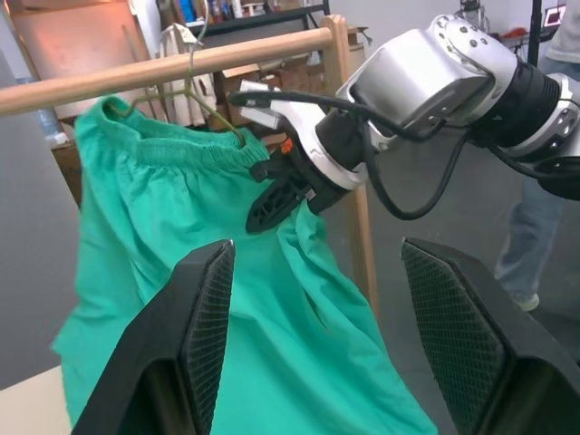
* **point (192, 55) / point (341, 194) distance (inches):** 9.2
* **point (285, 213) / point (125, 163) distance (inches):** 6.0
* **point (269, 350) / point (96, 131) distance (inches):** 9.4
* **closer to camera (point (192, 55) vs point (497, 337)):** point (497, 337)
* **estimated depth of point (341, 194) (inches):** 10.9
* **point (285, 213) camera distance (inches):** 11.2
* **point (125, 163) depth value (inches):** 12.4
